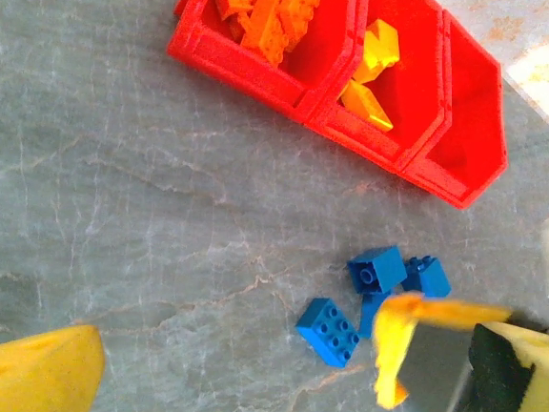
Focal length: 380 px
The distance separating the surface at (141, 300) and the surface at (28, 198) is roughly 9 cm.
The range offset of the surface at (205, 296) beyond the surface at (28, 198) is 5 cm.
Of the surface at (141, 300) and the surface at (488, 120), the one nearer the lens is the surface at (141, 300).
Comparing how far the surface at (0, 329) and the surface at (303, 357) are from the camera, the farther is the surface at (303, 357).
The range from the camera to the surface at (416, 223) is 42 cm.
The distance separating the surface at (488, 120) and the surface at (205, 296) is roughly 38 cm.
